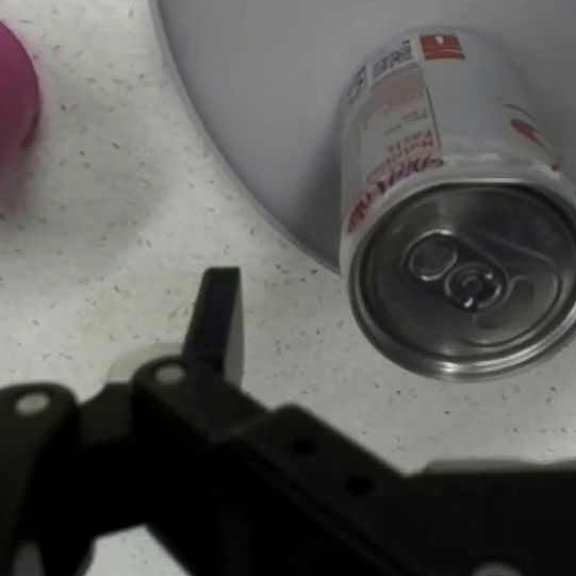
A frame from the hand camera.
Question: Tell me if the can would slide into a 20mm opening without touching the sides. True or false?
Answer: False

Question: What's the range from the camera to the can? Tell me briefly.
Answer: Its depth is about 162mm.

